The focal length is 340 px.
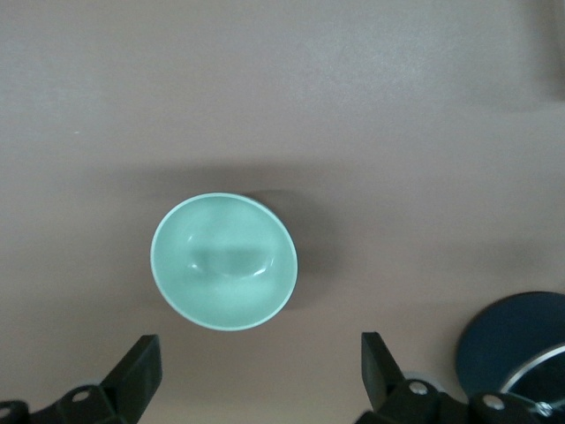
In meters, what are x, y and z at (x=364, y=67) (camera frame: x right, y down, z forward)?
(0.071, -0.130, 0.303)

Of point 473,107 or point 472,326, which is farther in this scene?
point 472,326

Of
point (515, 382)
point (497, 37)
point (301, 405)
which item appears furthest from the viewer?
point (301, 405)

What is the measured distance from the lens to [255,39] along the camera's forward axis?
0.304 meters

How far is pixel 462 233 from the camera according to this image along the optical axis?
33.7 centimetres

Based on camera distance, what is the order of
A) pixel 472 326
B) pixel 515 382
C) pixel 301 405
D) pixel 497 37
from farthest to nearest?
pixel 301 405, pixel 472 326, pixel 497 37, pixel 515 382

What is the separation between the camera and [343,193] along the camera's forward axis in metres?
0.335

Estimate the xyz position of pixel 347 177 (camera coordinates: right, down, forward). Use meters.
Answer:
(0.061, -0.034, 0.331)

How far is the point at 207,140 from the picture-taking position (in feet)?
1.088

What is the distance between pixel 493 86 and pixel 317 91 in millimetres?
155

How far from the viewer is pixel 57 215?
0.366 metres

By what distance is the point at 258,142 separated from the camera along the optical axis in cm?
32.9

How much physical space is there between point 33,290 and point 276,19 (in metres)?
0.397

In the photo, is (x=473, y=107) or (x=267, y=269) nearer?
(x=473, y=107)

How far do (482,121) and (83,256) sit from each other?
0.430m

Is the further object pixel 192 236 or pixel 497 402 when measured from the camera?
pixel 192 236

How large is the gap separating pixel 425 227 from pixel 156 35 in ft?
1.026

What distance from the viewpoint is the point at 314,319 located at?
376mm

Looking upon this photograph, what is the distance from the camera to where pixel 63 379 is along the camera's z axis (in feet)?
1.398

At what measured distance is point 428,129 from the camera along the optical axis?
313 mm

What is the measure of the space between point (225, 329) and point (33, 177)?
258 millimetres

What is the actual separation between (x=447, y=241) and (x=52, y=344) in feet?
1.542

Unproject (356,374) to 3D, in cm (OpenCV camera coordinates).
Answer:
(8.2, 18.5, 39.1)
